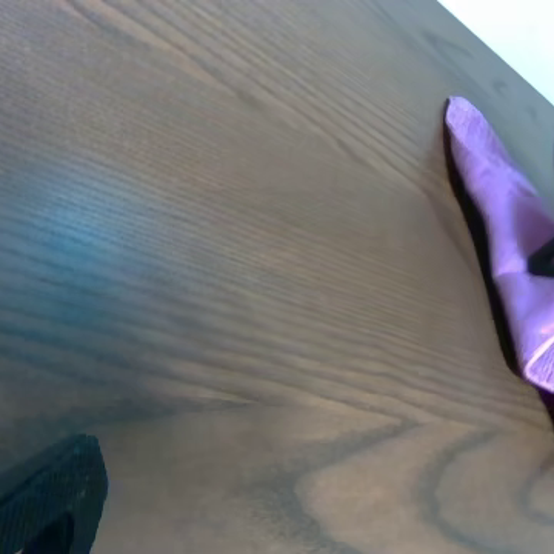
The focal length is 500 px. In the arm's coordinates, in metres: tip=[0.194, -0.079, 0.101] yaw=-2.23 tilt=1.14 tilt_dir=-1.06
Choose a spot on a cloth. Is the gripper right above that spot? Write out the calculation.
Cloth: pixel (528, 285)
Going straight down, the gripper lands at: (105, 505)
Error right in the picture ≈ 0.271 m
Error up in the picture ≈ 0.173 m
Picture right, in the arm's axes = (cos(yaw), sin(yaw)) = (cos(-2.23), sin(-2.23)) = (-0.612, -0.790)
Picture up, in the arm's axes = (-sin(yaw), cos(yaw)) = (0.790, -0.612)
Move = error right × picture right + error up × picture up = 0.271 × (-0.612, -0.790) + 0.173 × (0.790, -0.612) = (-0.029, -0.320) m
Goal = tip + move = (0.194, -0.079) + (-0.029, -0.320) = (0.165, -0.399) m
Length of the move = √((-0.029)² + (-0.320)²) = 0.321 m
Lined up (within 0.02 m)? 0.321 ≥ 0.02, so no
